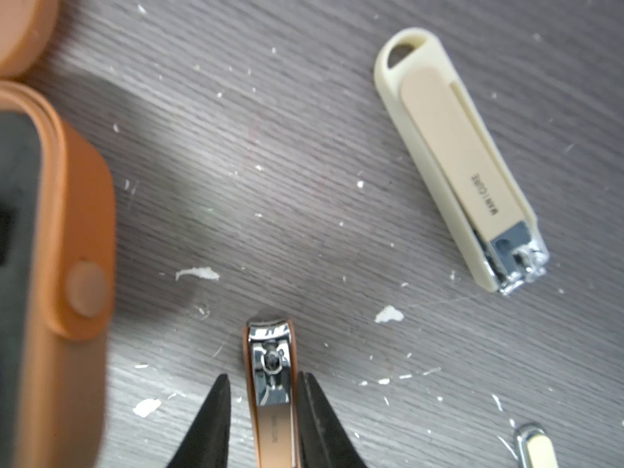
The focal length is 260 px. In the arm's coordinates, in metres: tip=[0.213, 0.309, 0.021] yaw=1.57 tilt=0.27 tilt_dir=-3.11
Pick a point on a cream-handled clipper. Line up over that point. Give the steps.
Cream-handled clipper: pixel (482, 202)
Spot straight below the gripper: (275, 377)
Gap right in the picture ≈ 0.062 m
Gap up in the picture ≈ 0.063 m
Picture right, in the arm's axes = (cos(yaw), sin(yaw)) = (cos(1.57), sin(1.57)) = (0.001, 1.000)
Picture up, in the arm's axes = (-sin(yaw), cos(yaw)) = (-1.000, 0.001)
Move = gap right × picture right + gap up × picture up = 0.062 × (0.001, 1.000) + 0.063 × (-1.000, 0.001) = (-0.063, 0.062) m
Goal = tip + move = (0.213, 0.309) + (-0.063, 0.062) = (0.150, 0.371) m
Length of the move = √((-0.063)² + 0.062²) = 0.088 m
Lined up before the move (within 0.02 m)? 0.088 ≥ 0.02, so no
